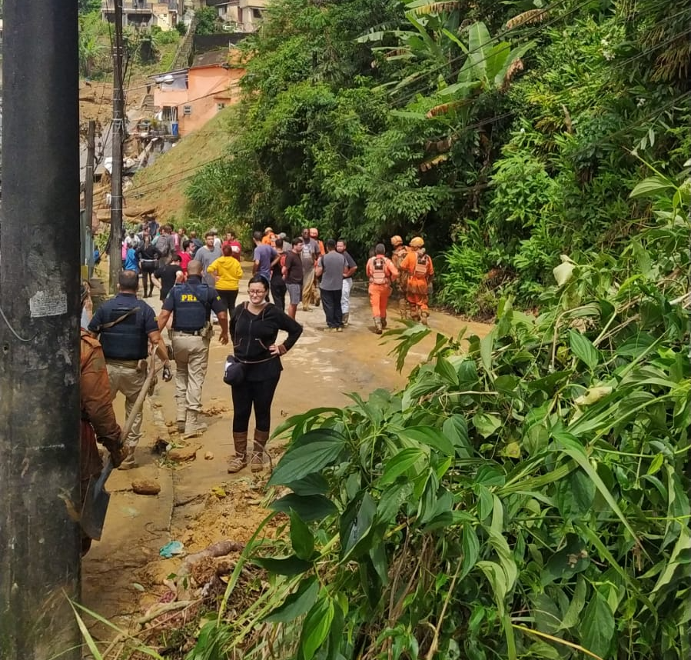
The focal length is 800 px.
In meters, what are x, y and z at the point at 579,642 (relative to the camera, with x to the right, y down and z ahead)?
(0.65, 0.86, 2.22)

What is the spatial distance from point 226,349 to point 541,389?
10.1 metres

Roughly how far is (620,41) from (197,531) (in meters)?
10.7

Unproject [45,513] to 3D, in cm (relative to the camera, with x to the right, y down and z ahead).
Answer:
(-126, 77, 337)

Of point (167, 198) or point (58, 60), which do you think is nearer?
point (58, 60)

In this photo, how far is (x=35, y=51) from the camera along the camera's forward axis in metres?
3.12

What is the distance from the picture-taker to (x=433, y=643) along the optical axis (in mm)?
2191

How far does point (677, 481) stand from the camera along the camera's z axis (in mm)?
2230

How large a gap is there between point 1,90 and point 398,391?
2044 mm

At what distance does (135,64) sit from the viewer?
2564 inches

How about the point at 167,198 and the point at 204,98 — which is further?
the point at 204,98

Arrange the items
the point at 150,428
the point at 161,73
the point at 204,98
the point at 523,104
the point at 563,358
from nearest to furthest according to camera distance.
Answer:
the point at 563,358, the point at 150,428, the point at 523,104, the point at 204,98, the point at 161,73

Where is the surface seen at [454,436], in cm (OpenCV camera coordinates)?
(35, 34, 258)

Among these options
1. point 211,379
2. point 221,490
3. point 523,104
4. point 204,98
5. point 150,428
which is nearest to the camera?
point 221,490

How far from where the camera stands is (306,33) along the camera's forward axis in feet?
83.2

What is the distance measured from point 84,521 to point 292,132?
21190 millimetres

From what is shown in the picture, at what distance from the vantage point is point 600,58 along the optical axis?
13.6 m

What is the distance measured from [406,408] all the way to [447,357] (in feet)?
1.99

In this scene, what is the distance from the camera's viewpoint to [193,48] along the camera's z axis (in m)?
59.7

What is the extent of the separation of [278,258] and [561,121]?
577cm

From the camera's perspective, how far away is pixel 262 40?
2695cm

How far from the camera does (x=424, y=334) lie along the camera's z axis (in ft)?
10.3
